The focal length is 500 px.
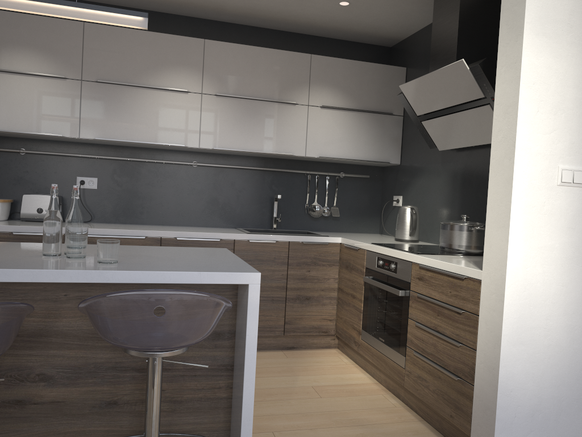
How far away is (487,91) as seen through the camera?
2.70 m

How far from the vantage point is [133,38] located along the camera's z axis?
3.56m

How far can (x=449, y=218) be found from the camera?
137 inches

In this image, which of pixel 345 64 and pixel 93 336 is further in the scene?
pixel 345 64

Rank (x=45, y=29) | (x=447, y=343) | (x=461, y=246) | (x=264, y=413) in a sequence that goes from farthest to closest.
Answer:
(x=45, y=29) > (x=461, y=246) > (x=264, y=413) > (x=447, y=343)

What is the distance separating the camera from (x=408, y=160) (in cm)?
404

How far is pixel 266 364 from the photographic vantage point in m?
3.38

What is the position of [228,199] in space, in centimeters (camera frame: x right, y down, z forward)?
(-51, -16, 412)

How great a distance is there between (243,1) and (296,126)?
0.97m

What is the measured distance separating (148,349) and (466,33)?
2.52m

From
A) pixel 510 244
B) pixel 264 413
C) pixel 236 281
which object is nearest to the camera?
pixel 236 281

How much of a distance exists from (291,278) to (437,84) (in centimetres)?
165

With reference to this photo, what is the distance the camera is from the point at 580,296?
7.01 ft

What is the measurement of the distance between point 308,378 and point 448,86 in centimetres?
196

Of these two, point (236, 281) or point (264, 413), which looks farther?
point (264, 413)

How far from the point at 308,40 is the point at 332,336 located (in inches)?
95.5

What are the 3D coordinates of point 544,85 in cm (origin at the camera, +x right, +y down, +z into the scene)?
(102, -54, 203)

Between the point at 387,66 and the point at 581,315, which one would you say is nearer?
the point at 581,315

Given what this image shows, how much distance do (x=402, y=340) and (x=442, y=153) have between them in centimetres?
145

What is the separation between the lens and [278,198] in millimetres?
3951

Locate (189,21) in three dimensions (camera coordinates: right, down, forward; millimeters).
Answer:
(-797, -1543, 3960)

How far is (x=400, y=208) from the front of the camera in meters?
3.70

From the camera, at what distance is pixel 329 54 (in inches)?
169
